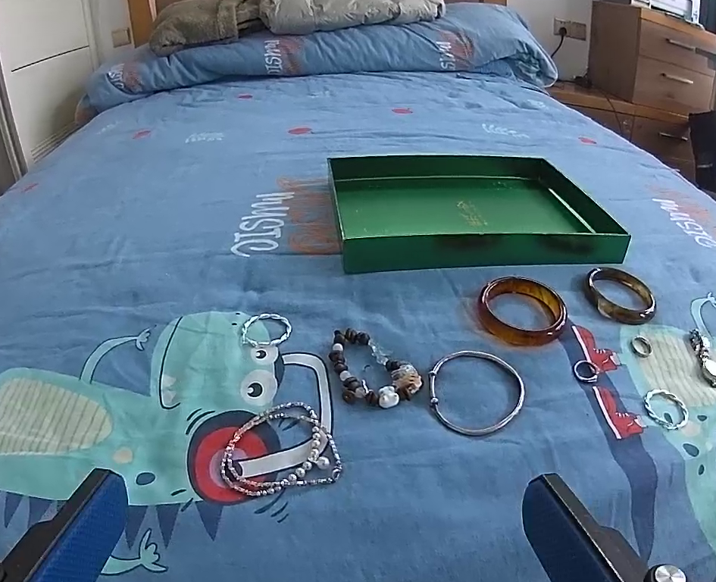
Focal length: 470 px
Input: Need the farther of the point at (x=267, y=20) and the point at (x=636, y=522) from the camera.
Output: The point at (x=267, y=20) lies farther out.
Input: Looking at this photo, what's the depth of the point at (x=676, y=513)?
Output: Maybe 22.7 centimetres.
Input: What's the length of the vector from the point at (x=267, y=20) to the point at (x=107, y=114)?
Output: Around 57.1 centimetres.
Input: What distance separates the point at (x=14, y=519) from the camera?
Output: It's about 22.4 centimetres away.
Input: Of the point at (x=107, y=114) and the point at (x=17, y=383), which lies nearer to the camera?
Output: The point at (x=17, y=383) is closer to the camera.
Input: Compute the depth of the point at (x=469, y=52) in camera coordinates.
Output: Roughly 135.9 centimetres from the viewpoint.
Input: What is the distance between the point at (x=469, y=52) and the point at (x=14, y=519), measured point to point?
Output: Straight line: 158.9 centimetres.
